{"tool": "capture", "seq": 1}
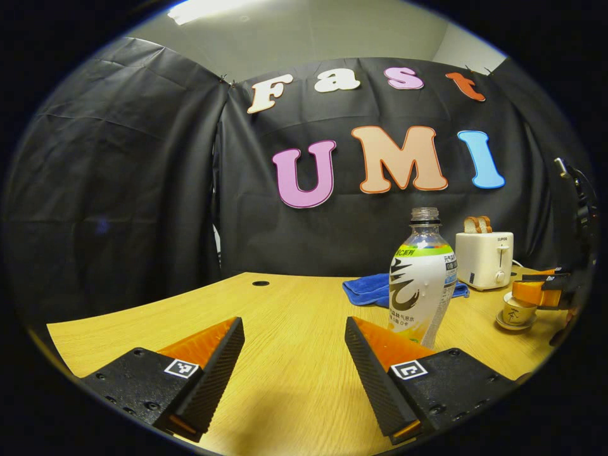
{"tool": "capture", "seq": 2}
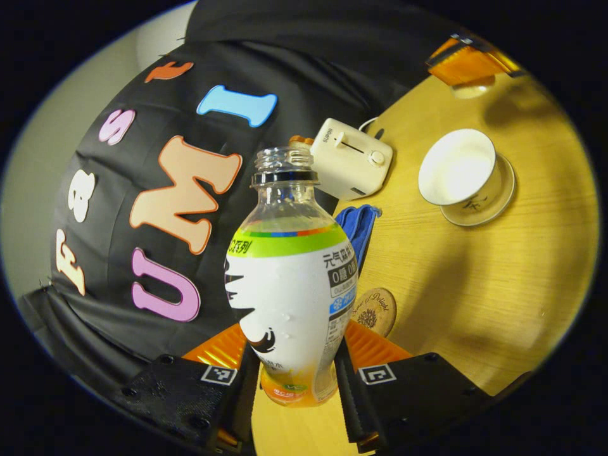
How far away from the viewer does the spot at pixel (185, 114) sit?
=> 66.8 centimetres
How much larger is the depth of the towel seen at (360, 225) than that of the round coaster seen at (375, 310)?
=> 16.6 centimetres
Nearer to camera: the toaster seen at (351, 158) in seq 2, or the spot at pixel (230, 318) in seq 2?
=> the toaster seen at (351, 158) in seq 2
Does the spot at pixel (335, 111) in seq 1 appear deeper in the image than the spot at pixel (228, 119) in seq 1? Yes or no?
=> no
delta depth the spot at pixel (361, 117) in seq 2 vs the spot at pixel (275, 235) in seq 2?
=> 69.1 centimetres
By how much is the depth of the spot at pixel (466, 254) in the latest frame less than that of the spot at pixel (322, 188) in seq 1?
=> 77.2 centimetres
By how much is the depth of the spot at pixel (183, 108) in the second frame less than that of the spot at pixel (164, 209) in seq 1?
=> 18.6 centimetres
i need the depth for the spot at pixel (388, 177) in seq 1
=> 84.3 centimetres
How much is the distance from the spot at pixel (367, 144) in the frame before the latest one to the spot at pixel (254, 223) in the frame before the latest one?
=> 73.1 centimetres
